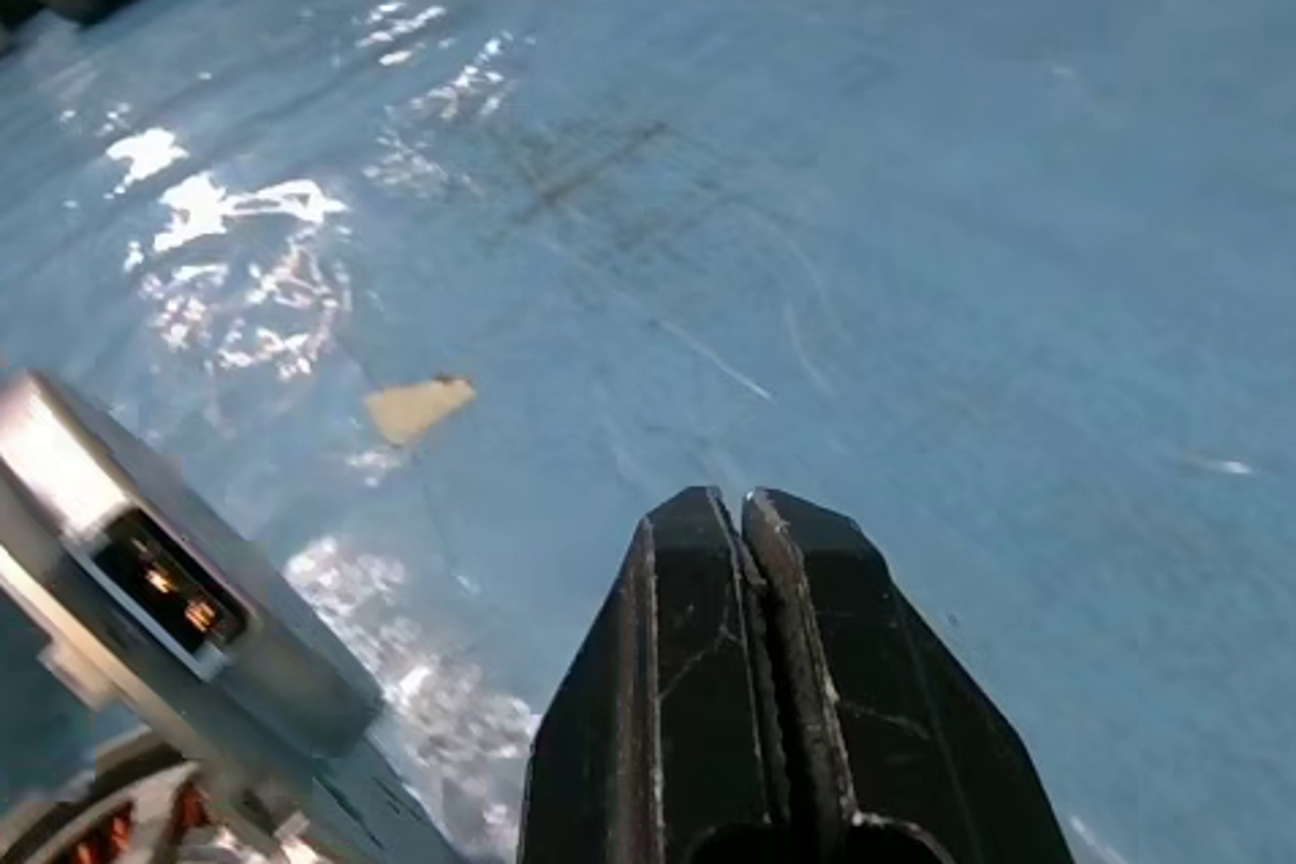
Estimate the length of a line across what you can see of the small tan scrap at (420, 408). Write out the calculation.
Real span ~ 2.8 cm
Edge pixels: (373, 424), (474, 391)
Span in the image = sqrt((474 - 373)**2 + (424 - 391)**2) = 106 px
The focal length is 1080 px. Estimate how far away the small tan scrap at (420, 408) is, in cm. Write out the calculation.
Depth = focal length * real span / span in the image = 1080 * 2.8 / 106 = 28.5 cm
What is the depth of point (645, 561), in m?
0.081
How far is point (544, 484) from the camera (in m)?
0.231
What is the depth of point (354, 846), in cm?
11.3
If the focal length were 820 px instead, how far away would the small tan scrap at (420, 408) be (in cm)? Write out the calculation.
Depth = focal length * real span / span in the image = 820 * 2.8 / 106 = 21.7 cm
